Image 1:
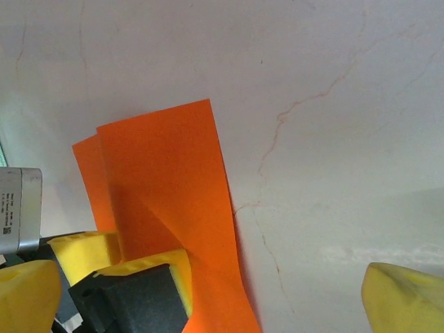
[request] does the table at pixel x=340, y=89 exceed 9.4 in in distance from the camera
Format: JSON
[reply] {"value": false}
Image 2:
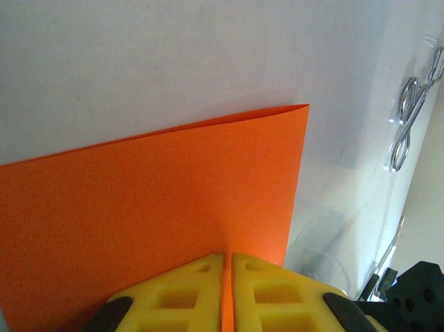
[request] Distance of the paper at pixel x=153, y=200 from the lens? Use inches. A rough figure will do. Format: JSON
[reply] {"value_in": 3}
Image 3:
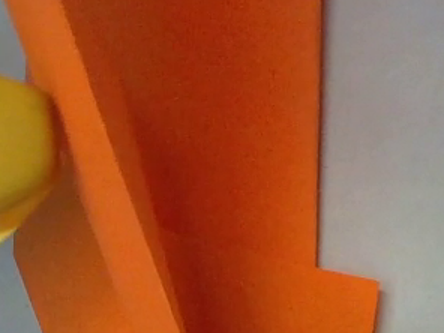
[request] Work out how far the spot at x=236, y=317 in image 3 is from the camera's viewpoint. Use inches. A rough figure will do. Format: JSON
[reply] {"value_in": 4}
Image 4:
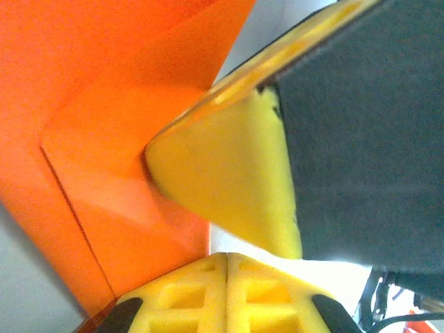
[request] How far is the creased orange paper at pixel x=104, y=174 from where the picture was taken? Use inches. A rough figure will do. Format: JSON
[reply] {"value_in": 2}
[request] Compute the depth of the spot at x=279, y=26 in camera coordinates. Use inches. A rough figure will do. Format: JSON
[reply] {"value_in": 4}
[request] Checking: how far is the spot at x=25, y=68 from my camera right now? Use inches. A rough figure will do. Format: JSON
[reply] {"value_in": 2}
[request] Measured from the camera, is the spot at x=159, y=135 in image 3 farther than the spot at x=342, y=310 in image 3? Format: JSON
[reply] {"value": true}
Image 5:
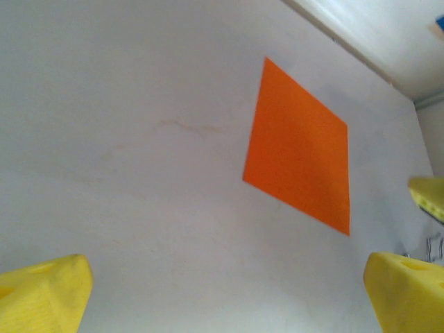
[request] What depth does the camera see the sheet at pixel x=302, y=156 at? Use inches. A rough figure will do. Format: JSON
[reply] {"value_in": 14}
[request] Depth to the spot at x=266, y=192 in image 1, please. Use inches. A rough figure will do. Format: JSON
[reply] {"value_in": 6}
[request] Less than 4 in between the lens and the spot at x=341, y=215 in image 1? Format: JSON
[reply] {"value": false}
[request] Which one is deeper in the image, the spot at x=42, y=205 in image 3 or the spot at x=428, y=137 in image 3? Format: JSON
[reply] {"value": "spot at x=42, y=205 in image 3"}
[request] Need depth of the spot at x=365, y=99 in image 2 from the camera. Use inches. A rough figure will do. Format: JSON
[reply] {"value_in": 7}
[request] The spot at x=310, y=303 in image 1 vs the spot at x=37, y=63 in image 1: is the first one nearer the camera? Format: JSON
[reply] {"value": true}
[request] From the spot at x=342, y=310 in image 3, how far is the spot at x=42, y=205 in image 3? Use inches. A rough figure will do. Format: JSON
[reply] {"value_in": 3}
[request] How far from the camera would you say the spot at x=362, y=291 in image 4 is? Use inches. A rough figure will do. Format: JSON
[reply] {"value_in": 11}
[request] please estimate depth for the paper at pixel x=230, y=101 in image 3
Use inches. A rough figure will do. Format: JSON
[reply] {"value_in": 4}
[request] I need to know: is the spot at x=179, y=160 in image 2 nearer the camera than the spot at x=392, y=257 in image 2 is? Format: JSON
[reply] {"value": true}
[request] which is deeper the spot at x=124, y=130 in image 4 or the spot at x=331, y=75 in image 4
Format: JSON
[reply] {"value": "spot at x=124, y=130 in image 4"}
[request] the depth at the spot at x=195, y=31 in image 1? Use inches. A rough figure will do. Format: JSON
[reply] {"value_in": 6}
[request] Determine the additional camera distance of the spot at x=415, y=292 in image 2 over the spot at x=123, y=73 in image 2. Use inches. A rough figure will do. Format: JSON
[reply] {"value_in": 3}
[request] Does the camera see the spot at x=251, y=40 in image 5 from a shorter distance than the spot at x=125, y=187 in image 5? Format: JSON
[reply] {"value": false}
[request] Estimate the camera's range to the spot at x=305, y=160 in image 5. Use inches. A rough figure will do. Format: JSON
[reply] {"value_in": 14}
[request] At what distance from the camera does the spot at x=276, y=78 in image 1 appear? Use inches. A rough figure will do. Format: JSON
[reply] {"value_in": 5}
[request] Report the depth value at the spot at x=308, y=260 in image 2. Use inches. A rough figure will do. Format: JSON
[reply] {"value_in": 7}
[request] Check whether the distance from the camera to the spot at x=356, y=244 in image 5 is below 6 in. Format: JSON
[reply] {"value": false}
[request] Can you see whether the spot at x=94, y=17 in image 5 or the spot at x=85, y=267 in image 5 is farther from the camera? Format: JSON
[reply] {"value": "spot at x=94, y=17 in image 5"}
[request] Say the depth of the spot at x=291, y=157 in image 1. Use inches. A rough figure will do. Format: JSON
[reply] {"value_in": 5}
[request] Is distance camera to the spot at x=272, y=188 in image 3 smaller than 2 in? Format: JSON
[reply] {"value": false}
